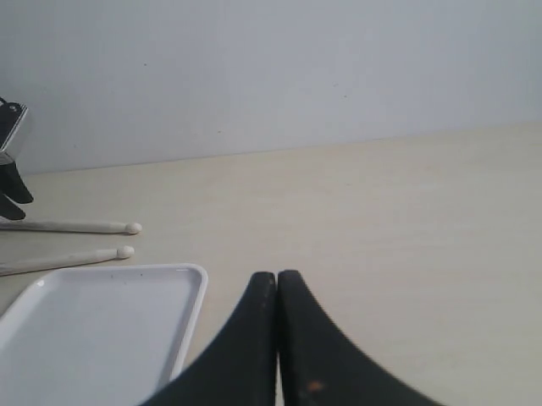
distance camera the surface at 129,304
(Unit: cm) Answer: 41.5 centimetres.
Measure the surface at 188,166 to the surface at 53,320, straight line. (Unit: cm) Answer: 34.5 centimetres.
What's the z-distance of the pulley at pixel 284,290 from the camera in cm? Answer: I can't see the pulley here.
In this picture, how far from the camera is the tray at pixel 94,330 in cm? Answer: 38.9 centimetres.
